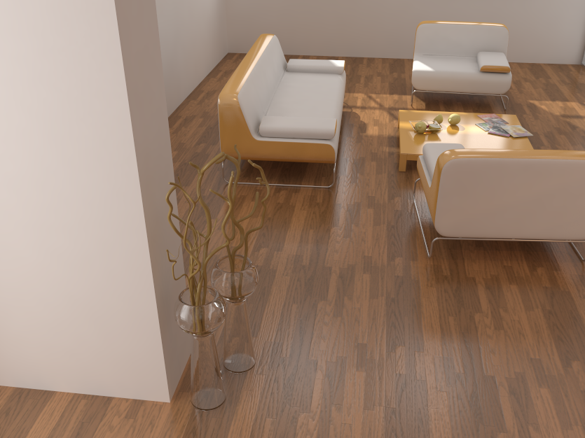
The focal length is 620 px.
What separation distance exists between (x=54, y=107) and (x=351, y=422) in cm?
164

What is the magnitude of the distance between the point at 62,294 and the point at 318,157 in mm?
2332

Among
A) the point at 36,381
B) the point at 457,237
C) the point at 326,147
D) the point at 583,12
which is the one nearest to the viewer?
the point at 36,381

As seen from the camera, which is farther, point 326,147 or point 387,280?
point 326,147

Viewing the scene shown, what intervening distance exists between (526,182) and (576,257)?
674mm

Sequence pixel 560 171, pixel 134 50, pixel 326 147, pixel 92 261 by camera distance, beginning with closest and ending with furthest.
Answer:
pixel 134 50, pixel 92 261, pixel 560 171, pixel 326 147

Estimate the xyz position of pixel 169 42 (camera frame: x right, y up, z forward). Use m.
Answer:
(-1.12, 1.61, 5.70)

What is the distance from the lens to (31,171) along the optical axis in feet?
7.11

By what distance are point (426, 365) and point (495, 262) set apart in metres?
1.05

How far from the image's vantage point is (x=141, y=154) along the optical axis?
6.99 ft

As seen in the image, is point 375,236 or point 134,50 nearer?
point 134,50

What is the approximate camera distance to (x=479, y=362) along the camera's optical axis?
2838mm

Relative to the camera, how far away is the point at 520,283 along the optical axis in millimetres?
3399

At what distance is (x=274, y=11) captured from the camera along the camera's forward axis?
25.0 ft

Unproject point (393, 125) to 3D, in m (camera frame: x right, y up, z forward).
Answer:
(0.91, 0.84, 5.60)

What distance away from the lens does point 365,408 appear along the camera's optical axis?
8.49 ft

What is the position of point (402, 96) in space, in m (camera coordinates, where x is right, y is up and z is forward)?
(1.12, 1.24, 6.33)

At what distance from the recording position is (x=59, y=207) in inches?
87.6

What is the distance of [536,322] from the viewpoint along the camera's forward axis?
3100mm

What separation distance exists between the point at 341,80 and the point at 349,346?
3.29 meters

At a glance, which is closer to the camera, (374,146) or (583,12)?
(374,146)

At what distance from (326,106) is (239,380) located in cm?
278

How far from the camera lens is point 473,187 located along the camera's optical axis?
3.35m
